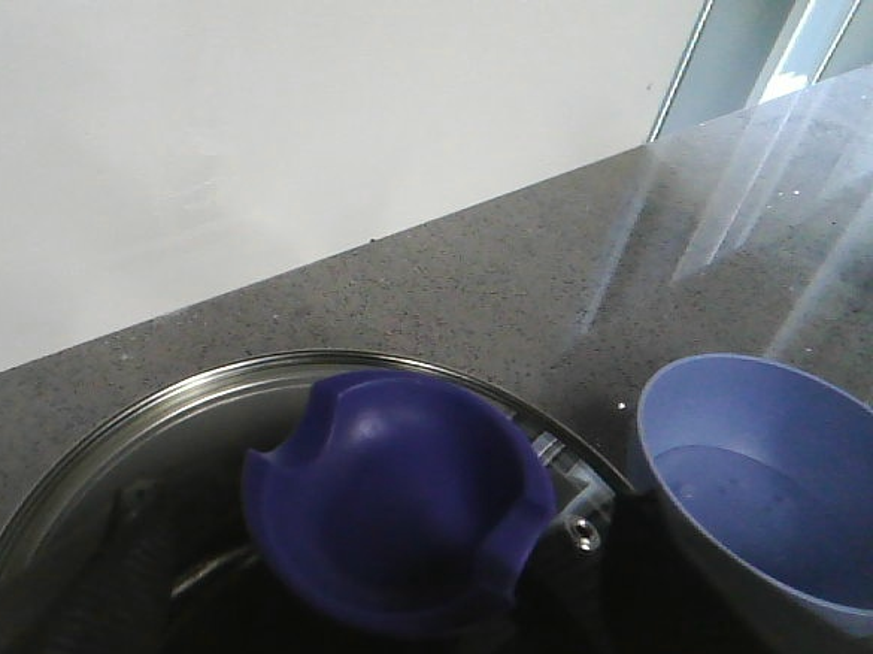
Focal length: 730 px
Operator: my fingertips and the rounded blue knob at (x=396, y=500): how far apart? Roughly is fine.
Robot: 0.03 m
